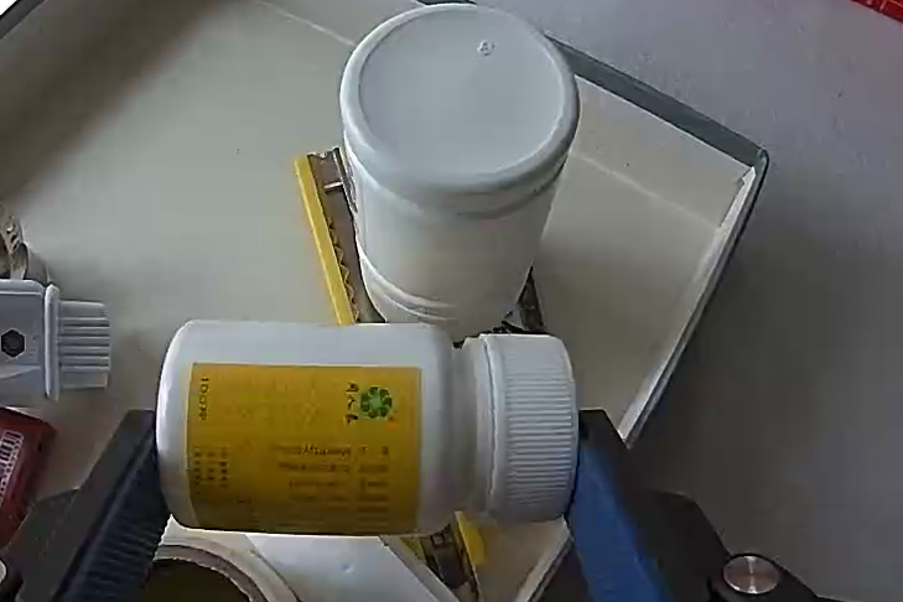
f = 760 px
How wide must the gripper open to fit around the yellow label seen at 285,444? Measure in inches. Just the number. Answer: 1.3
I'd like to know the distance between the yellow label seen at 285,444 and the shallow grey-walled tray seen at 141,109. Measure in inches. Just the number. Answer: 6.0
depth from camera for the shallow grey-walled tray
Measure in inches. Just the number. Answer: 8.8
